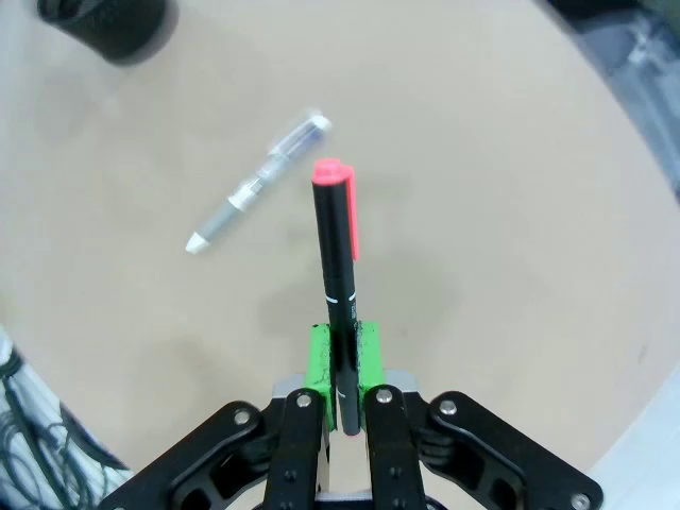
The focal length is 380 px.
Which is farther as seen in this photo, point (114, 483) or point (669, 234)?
point (114, 483)

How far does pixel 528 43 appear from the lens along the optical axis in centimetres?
26.4

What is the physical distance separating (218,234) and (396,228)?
0.440 feet

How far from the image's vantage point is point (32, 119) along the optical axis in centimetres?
25.3

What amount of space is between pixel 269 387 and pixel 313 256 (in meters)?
0.113

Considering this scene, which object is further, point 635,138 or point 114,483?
point 114,483

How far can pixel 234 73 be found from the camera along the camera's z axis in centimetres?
26.1

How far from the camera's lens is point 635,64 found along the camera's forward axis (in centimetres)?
97.8

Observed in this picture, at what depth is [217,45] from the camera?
25.6 cm

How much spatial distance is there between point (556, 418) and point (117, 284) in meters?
0.422

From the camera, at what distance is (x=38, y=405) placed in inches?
16.98

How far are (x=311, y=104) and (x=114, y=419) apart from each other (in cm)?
32.6

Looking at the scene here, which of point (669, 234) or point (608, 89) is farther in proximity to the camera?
point (669, 234)

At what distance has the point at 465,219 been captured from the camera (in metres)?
0.287

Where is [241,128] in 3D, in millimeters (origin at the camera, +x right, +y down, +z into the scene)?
(-74, -101, 268)

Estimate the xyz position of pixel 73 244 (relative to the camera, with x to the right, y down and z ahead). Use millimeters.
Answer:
(-228, -16, 274)

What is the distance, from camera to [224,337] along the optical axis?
0.956 feet

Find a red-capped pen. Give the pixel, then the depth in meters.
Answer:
(337, 256), 0.119 meters
